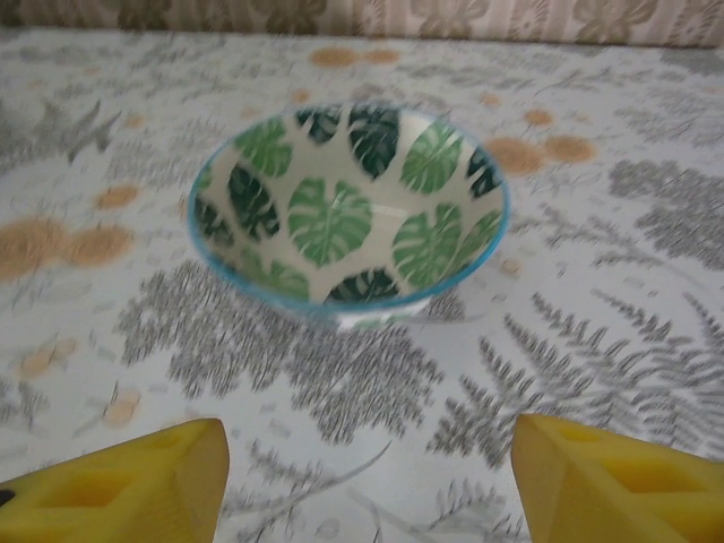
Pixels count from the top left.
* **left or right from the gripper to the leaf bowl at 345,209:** left
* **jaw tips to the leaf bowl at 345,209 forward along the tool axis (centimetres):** 15
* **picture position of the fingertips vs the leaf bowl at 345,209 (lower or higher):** lower
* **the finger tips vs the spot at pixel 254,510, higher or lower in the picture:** higher
